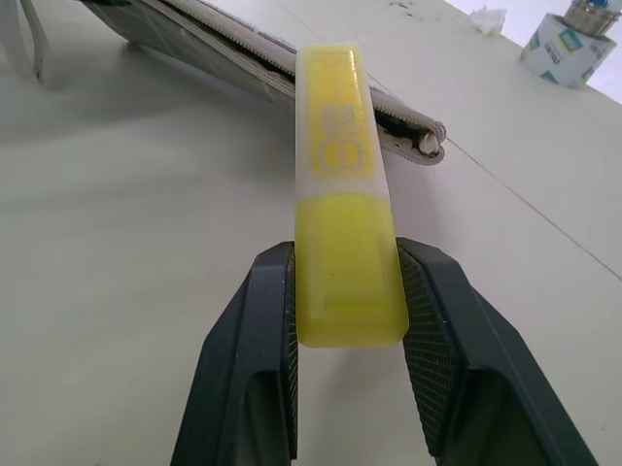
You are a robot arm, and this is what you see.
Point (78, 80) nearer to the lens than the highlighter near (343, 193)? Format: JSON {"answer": false}
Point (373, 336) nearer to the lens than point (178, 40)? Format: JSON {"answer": true}
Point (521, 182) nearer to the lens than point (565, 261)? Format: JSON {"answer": false}
